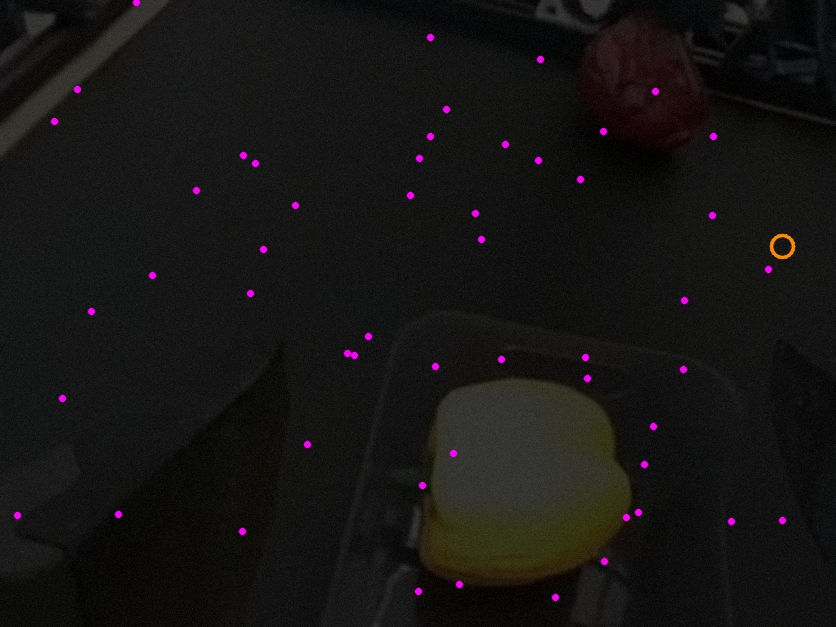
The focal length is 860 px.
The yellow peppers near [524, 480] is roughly 79 mm across.
